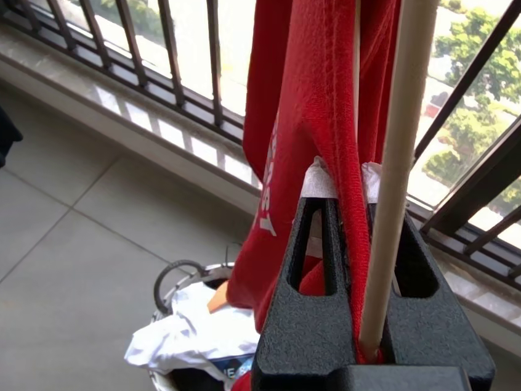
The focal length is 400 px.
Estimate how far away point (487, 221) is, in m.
0.957
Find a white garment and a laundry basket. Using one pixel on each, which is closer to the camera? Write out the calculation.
White garment: pixel (197, 337), depth ≈ 83.3 cm
Laundry basket: pixel (214, 274), depth ≈ 93.7 cm
Depths: 83.3 < 93.7
Answer: white garment
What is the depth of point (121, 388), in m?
1.053
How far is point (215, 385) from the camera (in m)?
0.817
